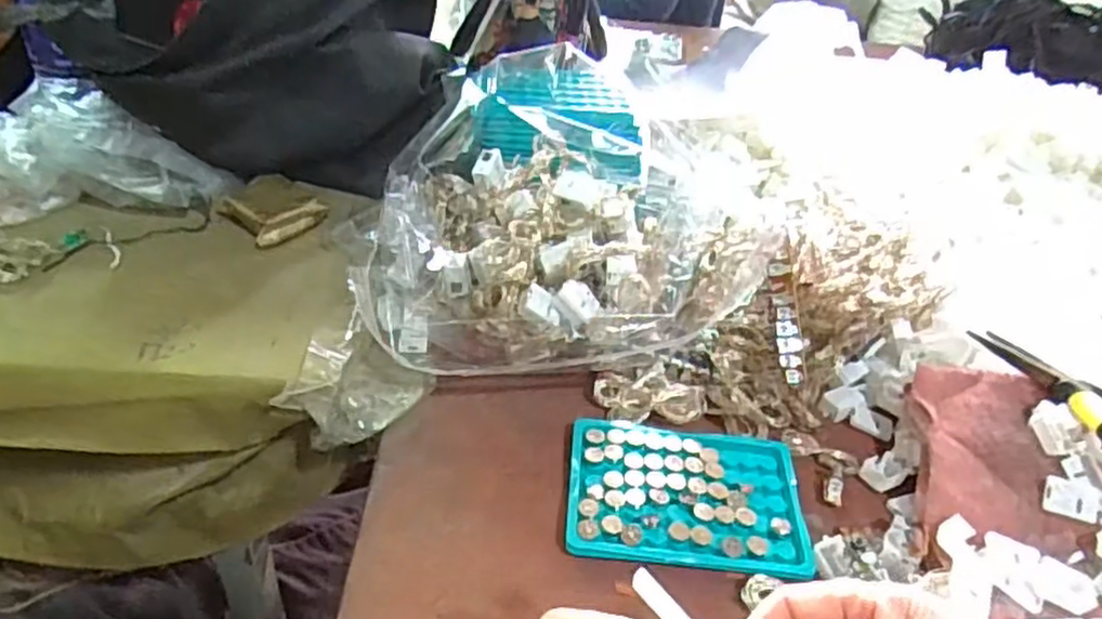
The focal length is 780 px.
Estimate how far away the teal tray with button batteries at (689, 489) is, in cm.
44.0
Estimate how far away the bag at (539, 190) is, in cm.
53.5
